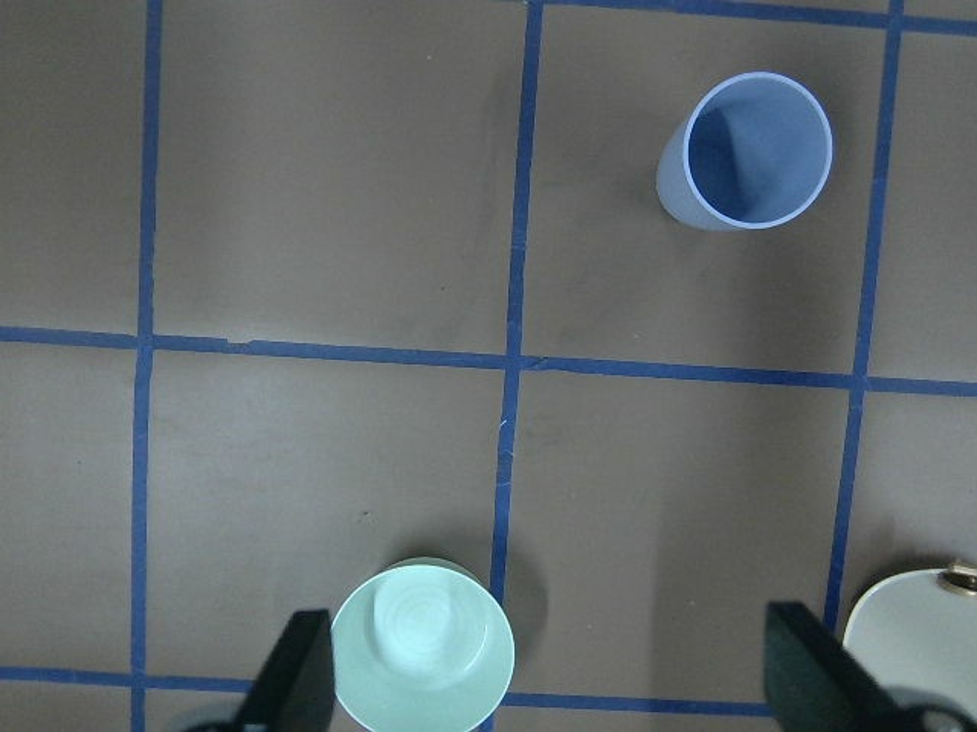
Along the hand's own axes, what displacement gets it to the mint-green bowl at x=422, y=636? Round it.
It's 6 centimeters left, 16 centimeters down and 31 centimeters forward.

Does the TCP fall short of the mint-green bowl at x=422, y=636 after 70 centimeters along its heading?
no

